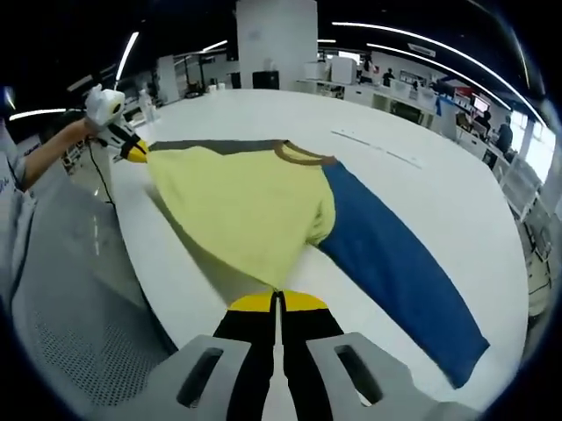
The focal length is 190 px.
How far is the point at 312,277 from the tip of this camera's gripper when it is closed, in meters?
0.069

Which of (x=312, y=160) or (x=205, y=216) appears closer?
(x=205, y=216)

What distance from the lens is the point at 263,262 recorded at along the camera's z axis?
201 mm

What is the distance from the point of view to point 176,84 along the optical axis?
14.036 feet

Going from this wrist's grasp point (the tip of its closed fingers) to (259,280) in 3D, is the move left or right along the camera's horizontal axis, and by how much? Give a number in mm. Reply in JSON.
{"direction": "left", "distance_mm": 31}

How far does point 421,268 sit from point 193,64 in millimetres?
6784

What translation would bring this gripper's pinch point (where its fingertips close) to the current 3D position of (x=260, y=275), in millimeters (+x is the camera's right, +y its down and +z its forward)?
(-31, 15, 62)

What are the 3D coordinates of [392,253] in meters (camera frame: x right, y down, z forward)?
(0.147, 0.055, 0.202)

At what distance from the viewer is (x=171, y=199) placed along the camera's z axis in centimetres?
26.0

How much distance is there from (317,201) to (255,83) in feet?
9.392

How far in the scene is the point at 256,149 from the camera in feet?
1.333

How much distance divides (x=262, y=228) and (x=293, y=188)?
3.75 inches

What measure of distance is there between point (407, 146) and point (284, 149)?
0.393m

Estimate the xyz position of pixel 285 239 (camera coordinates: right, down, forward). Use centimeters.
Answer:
(0.9, 3.4, 22.1)

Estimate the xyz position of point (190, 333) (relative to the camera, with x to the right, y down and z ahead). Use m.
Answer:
(-0.088, 0.124, 0.141)

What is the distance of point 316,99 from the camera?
87.0 centimetres

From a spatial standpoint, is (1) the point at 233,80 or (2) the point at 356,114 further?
(1) the point at 233,80

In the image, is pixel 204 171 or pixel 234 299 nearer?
pixel 234 299

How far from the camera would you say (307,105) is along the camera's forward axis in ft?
2.441

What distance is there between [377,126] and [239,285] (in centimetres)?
68.2

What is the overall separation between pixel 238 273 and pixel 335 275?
4.22 inches

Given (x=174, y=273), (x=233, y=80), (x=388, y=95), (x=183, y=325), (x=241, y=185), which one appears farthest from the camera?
(x=233, y=80)

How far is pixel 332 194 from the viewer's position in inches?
11.25

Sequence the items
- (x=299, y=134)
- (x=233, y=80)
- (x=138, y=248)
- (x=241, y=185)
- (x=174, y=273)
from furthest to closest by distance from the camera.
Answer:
(x=233, y=80)
(x=299, y=134)
(x=241, y=185)
(x=138, y=248)
(x=174, y=273)

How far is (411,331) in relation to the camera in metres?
0.126

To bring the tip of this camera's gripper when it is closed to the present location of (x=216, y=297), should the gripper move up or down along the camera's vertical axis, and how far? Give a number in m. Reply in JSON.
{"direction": "down", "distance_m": 0.037}

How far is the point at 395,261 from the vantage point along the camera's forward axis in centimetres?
19.2
